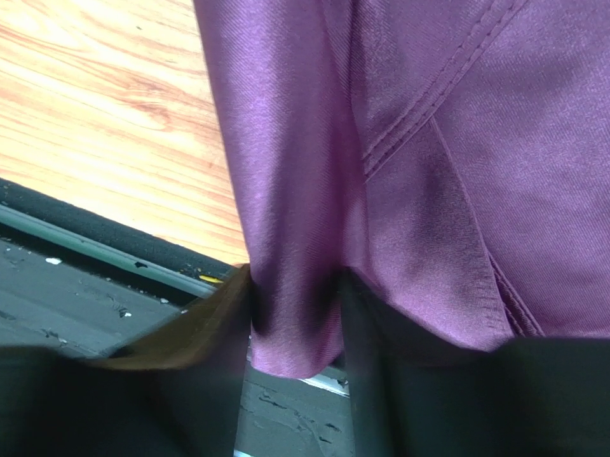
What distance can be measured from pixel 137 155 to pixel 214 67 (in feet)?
0.198

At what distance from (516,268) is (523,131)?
52 millimetres

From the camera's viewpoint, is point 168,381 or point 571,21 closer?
point 168,381

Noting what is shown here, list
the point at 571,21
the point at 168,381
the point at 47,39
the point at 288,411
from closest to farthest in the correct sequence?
1. the point at 168,381
2. the point at 571,21
3. the point at 47,39
4. the point at 288,411

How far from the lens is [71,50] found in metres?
0.133

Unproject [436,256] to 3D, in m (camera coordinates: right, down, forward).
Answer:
(0.046, 0.010, 0.145)

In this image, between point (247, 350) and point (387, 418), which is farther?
point (247, 350)

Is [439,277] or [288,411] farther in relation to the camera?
[288,411]

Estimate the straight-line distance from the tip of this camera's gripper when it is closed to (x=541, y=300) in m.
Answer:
0.092

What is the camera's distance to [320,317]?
0.441 feet

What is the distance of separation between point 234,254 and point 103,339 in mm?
114

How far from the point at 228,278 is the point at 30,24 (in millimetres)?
106

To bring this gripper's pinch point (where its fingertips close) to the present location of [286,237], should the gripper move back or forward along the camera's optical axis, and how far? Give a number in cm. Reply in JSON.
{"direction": "back", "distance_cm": 2.9}

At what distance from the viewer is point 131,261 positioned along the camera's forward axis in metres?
0.193

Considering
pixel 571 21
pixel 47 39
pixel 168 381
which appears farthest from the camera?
pixel 47 39

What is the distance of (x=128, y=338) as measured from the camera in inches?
8.80

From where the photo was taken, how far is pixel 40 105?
0.149 m

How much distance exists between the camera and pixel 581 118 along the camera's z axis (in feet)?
0.372

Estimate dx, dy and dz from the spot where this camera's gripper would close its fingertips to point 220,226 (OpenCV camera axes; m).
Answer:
(-0.030, -0.017, 0.016)

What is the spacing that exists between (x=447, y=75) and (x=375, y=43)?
2.2 centimetres

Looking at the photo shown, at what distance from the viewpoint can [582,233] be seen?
5.28 inches

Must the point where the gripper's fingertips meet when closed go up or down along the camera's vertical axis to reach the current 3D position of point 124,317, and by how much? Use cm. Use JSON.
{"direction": "down", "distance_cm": 3.1}

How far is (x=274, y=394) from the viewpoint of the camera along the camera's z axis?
8.89 inches

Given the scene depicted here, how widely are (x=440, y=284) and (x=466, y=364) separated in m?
0.113

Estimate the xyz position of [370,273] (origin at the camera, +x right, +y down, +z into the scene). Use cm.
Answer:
(2.4, 1.7, 15.1)

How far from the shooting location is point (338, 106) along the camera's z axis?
0.382 feet

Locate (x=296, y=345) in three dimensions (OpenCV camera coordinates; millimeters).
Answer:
(-3, 38, 134)
